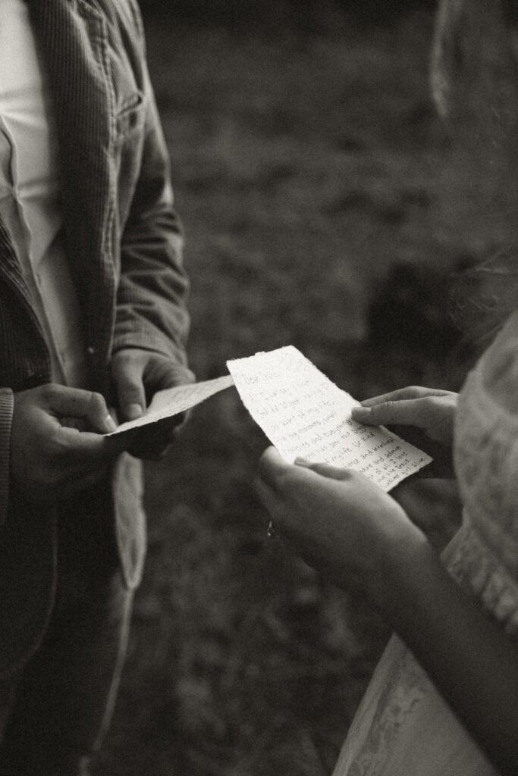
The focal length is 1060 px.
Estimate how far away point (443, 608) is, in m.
0.691
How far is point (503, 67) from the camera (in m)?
0.731
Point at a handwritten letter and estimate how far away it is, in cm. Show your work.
Position in the image: (318, 418)
Endpoints: (228, 361), (407, 476)
Span in the image = √((407 - 228)² + (476 - 361)²) = 213 px
Physical span ≈ 17.0 cm
Distance = focal length · physical span / span in the image = 1060 · 17.0 / 213 = 84.6 cm
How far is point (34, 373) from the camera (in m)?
0.957
